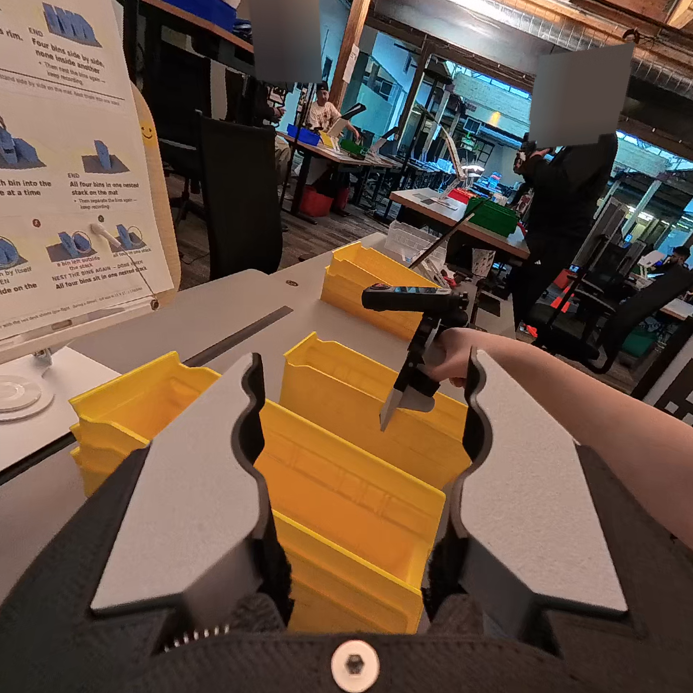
closer: the point at x=206, y=98 or the grey table located at x=210, y=318:
grey table located at x=210, y=318
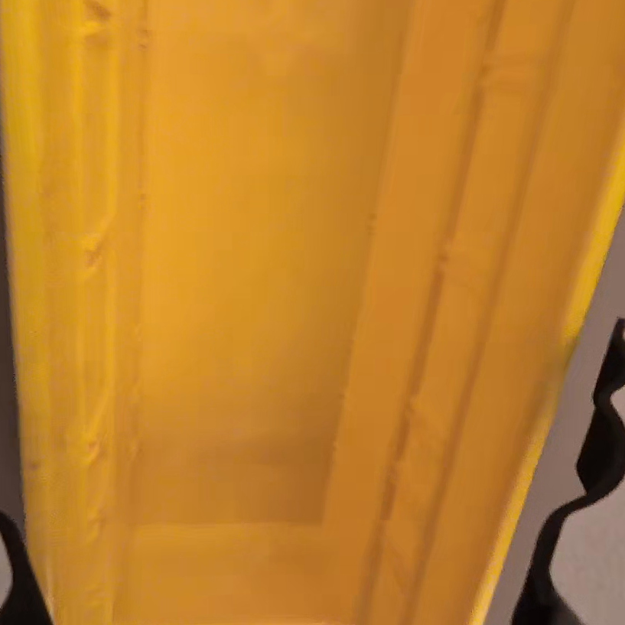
closer: the yellow bin located at x=271, y=131 or the point at x=84, y=109:
point at x=84, y=109
